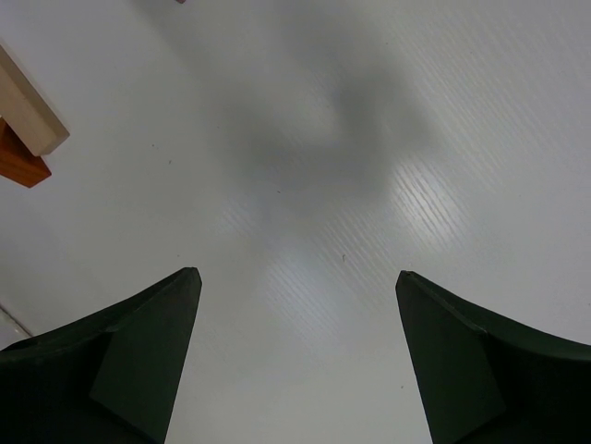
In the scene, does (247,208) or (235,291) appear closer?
(247,208)

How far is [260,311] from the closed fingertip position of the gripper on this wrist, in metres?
0.18

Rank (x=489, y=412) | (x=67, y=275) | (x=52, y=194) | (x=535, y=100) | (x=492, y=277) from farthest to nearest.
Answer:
(x=67, y=275) → (x=52, y=194) → (x=492, y=277) → (x=535, y=100) → (x=489, y=412)

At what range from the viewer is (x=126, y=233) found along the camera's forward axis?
31.7 cm

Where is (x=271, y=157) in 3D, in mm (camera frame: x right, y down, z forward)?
(-23, -52, 277)

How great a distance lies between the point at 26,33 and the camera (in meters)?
0.27

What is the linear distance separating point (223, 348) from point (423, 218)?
215 mm

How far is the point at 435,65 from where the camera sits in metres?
0.24

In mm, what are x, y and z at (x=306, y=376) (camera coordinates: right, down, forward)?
(4, 139, 338)

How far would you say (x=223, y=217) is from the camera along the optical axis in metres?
0.30

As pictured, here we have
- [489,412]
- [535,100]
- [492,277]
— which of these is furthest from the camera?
[492,277]

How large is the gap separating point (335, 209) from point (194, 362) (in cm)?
20.7

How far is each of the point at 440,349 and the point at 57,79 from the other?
0.33 metres

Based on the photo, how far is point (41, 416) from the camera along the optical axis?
0.200 ft

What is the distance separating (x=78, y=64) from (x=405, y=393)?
387mm

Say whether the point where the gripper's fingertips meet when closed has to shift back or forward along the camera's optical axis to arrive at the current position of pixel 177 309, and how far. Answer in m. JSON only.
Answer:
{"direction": "back", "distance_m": 0.026}

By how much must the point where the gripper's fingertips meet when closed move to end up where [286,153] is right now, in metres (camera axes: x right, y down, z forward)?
(-0.009, -0.077, 0.126)

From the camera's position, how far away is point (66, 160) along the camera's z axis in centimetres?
30.3

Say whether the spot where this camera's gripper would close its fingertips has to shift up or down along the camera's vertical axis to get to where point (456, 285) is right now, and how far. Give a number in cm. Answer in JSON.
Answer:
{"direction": "down", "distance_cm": 2.5}

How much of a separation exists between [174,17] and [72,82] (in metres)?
0.10

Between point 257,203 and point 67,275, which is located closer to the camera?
point 257,203

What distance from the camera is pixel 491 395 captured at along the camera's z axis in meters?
0.08

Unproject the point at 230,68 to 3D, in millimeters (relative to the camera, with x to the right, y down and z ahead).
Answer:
(-52, -114, 261)

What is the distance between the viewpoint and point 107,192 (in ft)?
1.01

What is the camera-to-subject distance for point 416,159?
10.33 inches

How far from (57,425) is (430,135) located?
10.01 inches

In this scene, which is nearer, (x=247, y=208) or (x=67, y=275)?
(x=247, y=208)
